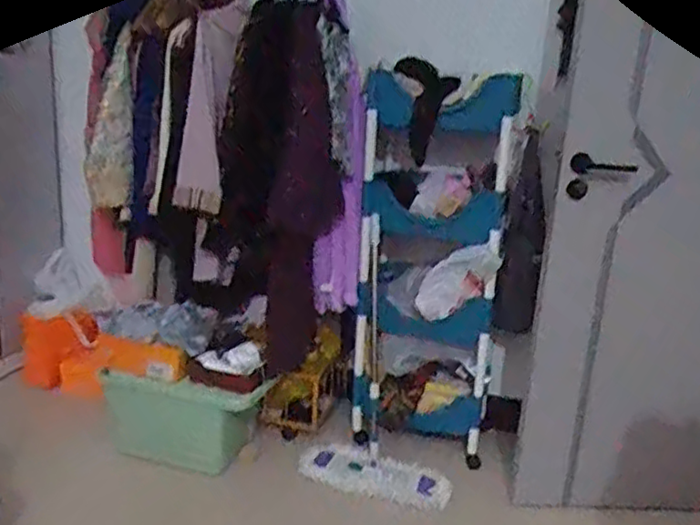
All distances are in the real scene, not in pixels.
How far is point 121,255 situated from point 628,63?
1.550m

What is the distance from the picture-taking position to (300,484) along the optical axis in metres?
1.909

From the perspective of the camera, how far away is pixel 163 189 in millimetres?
1784

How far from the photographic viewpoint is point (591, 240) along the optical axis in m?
1.591

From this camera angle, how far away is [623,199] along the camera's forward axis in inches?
61.00

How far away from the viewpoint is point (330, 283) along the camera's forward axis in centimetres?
197.0

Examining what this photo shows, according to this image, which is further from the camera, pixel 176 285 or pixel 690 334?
pixel 176 285

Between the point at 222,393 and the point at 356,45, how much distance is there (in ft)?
3.384

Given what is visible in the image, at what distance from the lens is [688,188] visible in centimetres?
158.3

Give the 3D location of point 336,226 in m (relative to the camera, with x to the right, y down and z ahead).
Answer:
(-0.039, -0.106, 1.930)

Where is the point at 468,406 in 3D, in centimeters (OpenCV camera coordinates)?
(36.5, 44.3, 200.5)

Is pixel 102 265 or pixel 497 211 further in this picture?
pixel 102 265

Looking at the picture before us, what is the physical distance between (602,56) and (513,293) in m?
0.738

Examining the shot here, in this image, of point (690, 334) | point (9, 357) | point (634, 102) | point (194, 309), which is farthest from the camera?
point (9, 357)

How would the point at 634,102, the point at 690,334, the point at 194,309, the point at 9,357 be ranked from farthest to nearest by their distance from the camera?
1. the point at 9,357
2. the point at 194,309
3. the point at 690,334
4. the point at 634,102

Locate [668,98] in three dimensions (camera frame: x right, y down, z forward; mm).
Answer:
(719, -369, 1476)

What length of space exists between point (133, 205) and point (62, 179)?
475 millimetres

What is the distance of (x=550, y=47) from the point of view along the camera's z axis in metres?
1.718

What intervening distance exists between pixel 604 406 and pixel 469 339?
0.426 metres

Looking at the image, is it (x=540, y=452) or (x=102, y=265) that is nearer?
(x=540, y=452)

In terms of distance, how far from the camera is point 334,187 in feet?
6.126

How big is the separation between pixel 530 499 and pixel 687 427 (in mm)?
449

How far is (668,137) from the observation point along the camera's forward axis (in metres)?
1.521
